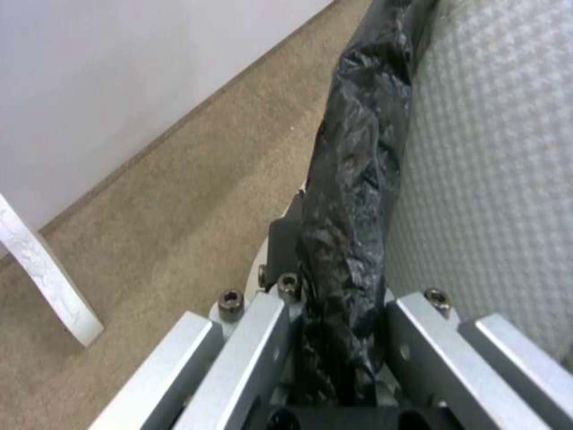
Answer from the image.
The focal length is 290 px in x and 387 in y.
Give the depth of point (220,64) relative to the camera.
Roughly 508 mm.
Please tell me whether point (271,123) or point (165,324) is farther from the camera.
Point (271,123), it's more distant.
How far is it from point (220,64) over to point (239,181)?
Estimated: 160 mm.
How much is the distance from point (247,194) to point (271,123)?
The distance is about 132 mm.
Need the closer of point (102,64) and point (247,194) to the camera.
Point (102,64), I think.
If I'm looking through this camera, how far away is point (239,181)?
Somewhere near 487 mm.
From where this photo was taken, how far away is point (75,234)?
I'd estimate 405 mm.
